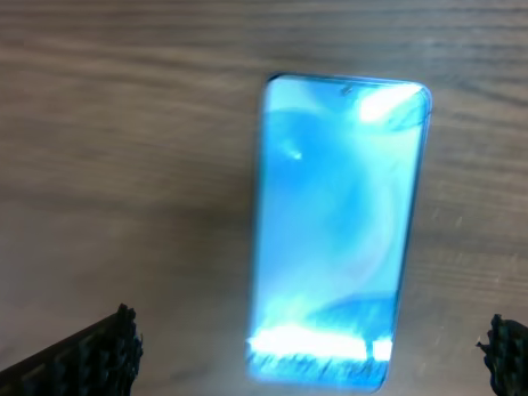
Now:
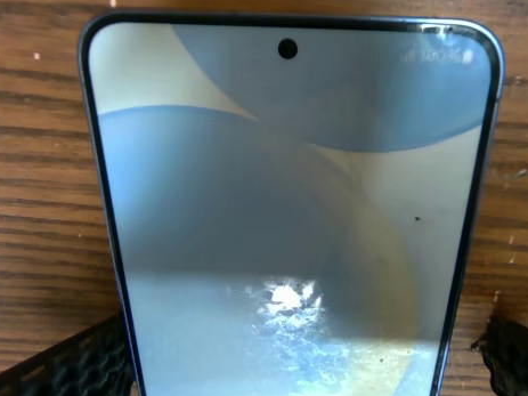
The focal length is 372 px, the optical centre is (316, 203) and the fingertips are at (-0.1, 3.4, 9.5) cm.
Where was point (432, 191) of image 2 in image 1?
[399, 157]
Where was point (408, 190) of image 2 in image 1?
[388, 156]
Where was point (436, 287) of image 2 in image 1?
[402, 206]
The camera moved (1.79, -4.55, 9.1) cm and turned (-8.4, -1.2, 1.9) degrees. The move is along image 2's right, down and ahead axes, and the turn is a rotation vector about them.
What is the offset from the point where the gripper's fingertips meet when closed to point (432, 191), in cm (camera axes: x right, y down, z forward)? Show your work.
Same point in image 1: (399, 157)
Lens distortion: small
Corrected for the turn = (399, 157) rotated by (8.4, 1.2, -1.9) degrees = (407, 97)
Disparity in y = 97 - 191 = -94 px
Pixels from centre = 97 - 203 = -106 px
Depth = (focal length * move down - pixels from centre * move ahead) / disparity = (372 * (-4.55) - (-106) * 9.1) / (-94) = (-1692.6 - (-964.6)) / (-94) = -728 / (-94) = 7.7 cm
Right of the camera = (x - centre x) * depth / focal length = (432 - 316) * 7.7 / 372 = 2.4 cm
Down from the camera = (y - centre y) * depth / focal length = (191 - 203) * 7.7 / 372 = -0.2 cm
Offset = (right, down, depth) - fingertips = (2.4, -0.2, 7.7) - (-0.1, 3.4, 9.5) = (2.5, -3.6, -1.8) cm
Between the fingers? no
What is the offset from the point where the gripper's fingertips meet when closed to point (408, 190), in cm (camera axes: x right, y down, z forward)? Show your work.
Same point in image 1: (388, 156)
Lens distortion: small
Corrected for the turn = (388, 156) rotated by (8.4, 1.2, -1.9) degrees = (396, 96)
Disparity in y = 96 - 190 = -94 px
Pixels from centre = 96 - 203 = -107 px
Depth = (focal length * move down - pixels from centre * move ahead) / disparity = (372 * (-4.55) - (-107) * 9.1) / (-94) = (-1692.6 - (-973.7)) / (-94) = -718.9 / (-94) = 7.6 cm
Right of the camera = (x - centre x) * depth / focal length = (408 - 316) * 7.6 / 372 = 1.9 cm
Down from the camera = (y - centre y) * depth / focal length = (190 - 203) * 7.6 / 372 = -0.3 cm
Offset = (right, down, depth) - fingertips = (1.9, -0.3, 7.6) - (-0.1, 3.4, 9.5) = (2.0, -3.7, -1.9) cm
Between the fingers? no
